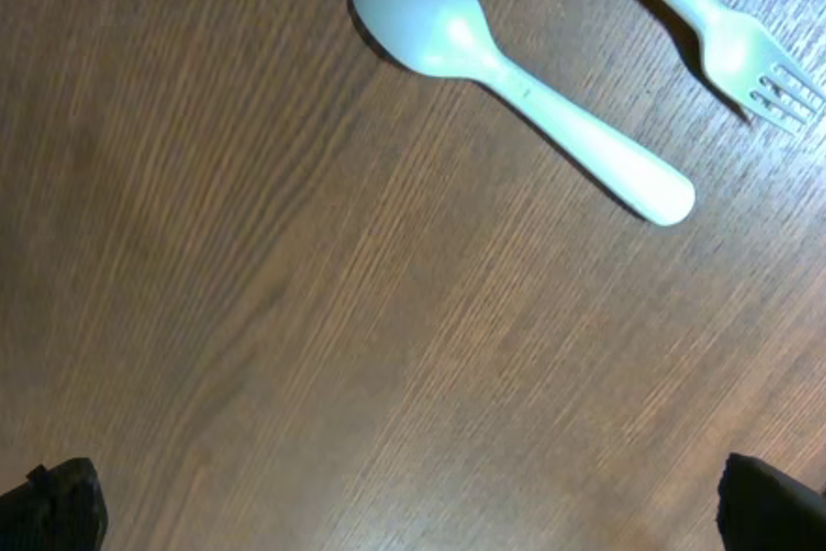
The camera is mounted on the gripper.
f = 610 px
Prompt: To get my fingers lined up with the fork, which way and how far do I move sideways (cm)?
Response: right 13.3 cm

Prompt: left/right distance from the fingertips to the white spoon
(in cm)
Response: right 0.8 cm

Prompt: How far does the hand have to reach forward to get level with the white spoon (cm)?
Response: 15.6 cm

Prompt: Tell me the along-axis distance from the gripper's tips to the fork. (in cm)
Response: 16.7 cm

